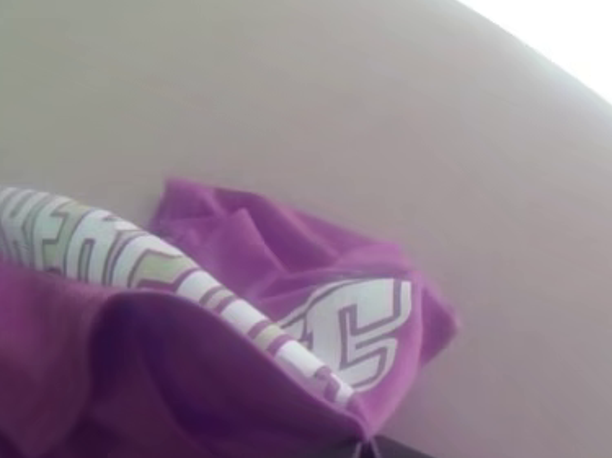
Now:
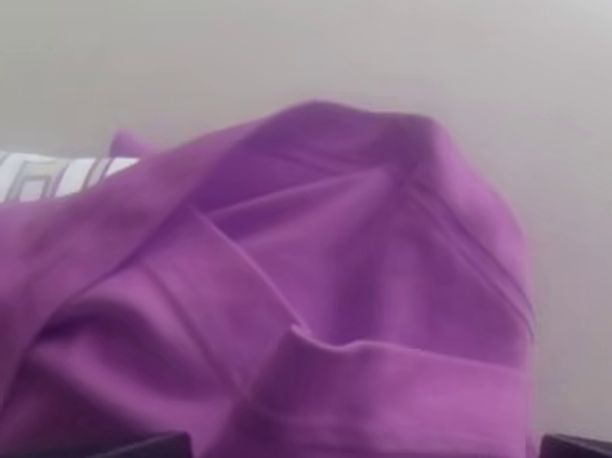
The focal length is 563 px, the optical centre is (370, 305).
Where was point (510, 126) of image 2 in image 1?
[559, 306]
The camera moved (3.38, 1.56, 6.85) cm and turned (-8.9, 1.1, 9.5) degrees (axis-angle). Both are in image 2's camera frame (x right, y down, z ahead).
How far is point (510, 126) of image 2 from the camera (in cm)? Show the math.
Same point in image 1: (559, 306)
Lens distortion: too large to triangulate
Depth by eye ~ 23.3 cm
